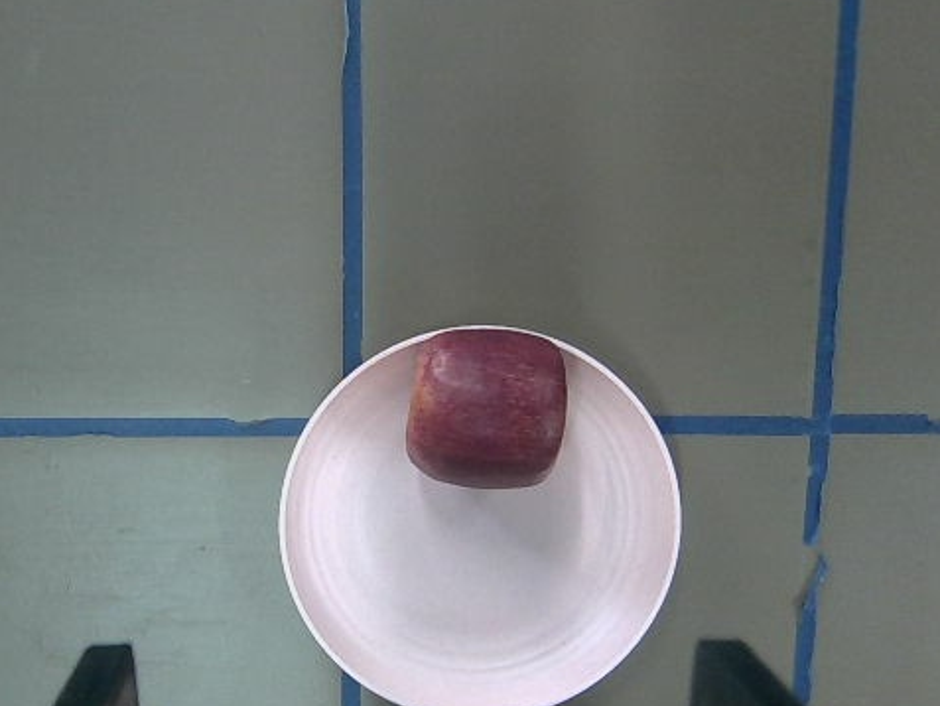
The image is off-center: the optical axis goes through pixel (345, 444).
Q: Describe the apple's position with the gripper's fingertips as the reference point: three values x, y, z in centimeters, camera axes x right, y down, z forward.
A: (4.9, -6.2, 23.0)
